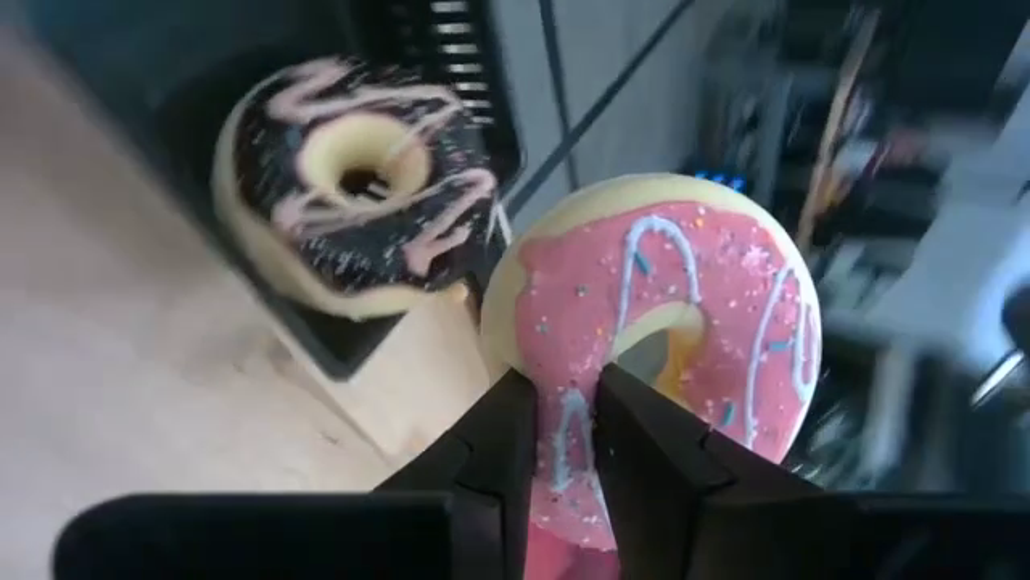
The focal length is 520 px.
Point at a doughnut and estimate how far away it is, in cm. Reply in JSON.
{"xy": [351, 178], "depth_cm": 15.3}
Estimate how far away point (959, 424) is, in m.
3.33
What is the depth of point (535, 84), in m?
1.80
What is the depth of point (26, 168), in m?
0.12
